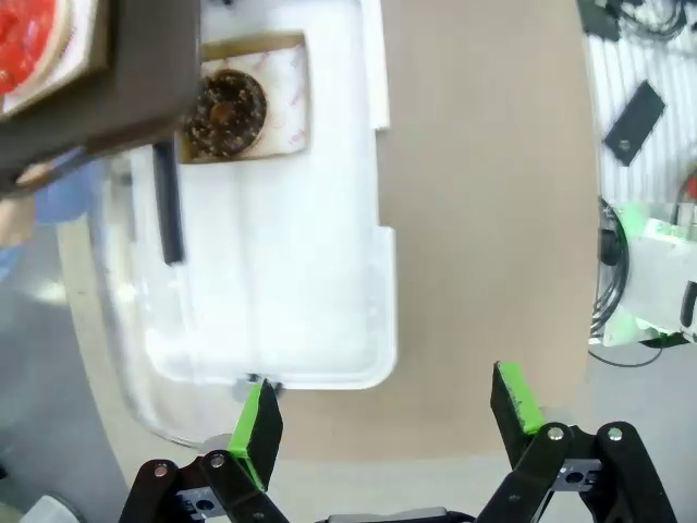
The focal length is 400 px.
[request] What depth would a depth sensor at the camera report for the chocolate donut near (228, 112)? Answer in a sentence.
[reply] From the lens, the chocolate donut near (228, 112) is about 36.9 cm away.
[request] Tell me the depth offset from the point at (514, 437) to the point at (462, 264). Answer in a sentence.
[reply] Subtracting the depth of the point at (514, 437) from that of the point at (462, 264) gives 31.2 cm.
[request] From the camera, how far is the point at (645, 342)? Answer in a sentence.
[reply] The point at (645, 342) sits 56.3 cm from the camera.
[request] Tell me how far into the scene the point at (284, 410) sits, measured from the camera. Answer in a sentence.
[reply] The point at (284, 410) appears at a camera distance of 47.1 cm.
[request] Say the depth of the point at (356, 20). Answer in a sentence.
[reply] From the lens, the point at (356, 20) is about 35.8 cm away.
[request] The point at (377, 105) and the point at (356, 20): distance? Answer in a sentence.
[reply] A string stretched from the point at (377, 105) to the point at (356, 20) would measure 10.2 cm.
